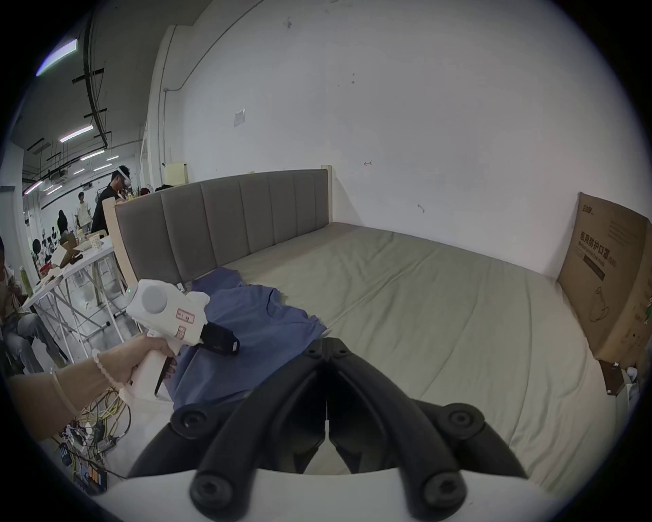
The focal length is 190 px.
How far off is the surface at [470, 372] from the surface at [351, 401], in cm? No need to be exact. Digits only. Answer: 39
How far off is the surface at [387, 218] from the surface at [291, 375], in cm? No need to be exact. Digits only. Answer: 111
How far off is the surface at [265, 300] from the surface at [418, 268], in cm? No need to be exact. Digits only. Answer: 54
Does the surface at [351, 401] lie beyond 3 cm of the camera? Answer yes or no. Answer: Yes
Tell me how far into the scene the surface at [291, 375] sits, measured from the camera. Give it in cm. No need to be exact. Digits only. Answer: 7
What's the camera's distance to the surface at [470, 372], in cm? No need to be exact. Digits only. Answer: 28
